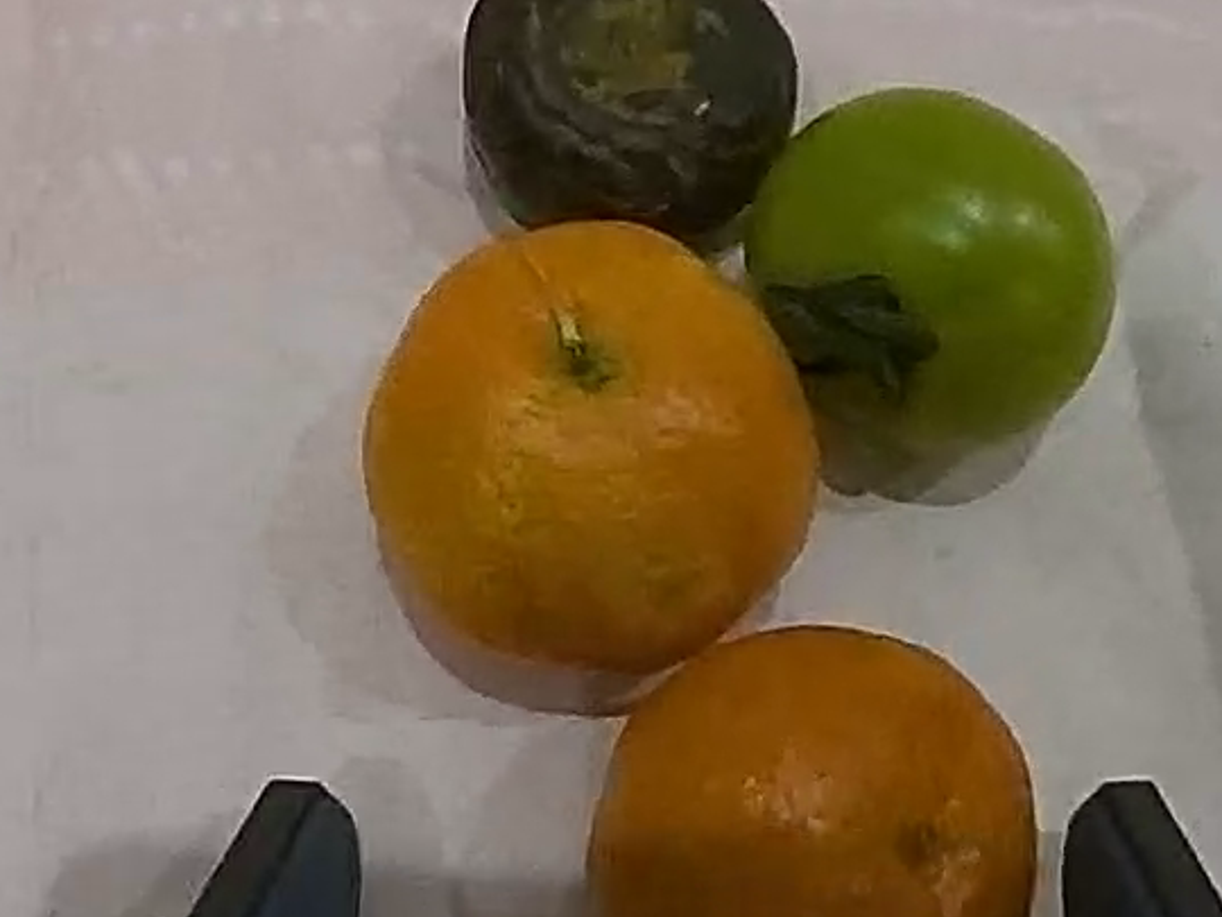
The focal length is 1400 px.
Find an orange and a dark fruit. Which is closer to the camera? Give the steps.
Orange: at (820, 834), depth: about 10.2 cm
Dark fruit: at (632, 78), depth: about 14.0 cm
Compare the depths: 10.2 < 14.0
Closer to the camera: orange
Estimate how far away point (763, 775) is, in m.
0.104
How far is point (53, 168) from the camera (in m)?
0.147
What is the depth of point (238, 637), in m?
0.130
